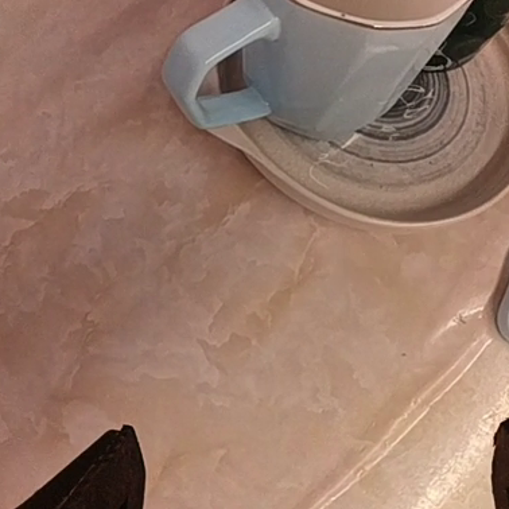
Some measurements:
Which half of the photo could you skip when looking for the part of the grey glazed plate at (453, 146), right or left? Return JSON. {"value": "left"}
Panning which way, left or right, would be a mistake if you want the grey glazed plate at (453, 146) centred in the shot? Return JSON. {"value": "left"}
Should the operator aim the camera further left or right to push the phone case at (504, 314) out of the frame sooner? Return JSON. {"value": "left"}
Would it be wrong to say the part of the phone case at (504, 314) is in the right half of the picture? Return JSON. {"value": "no"}
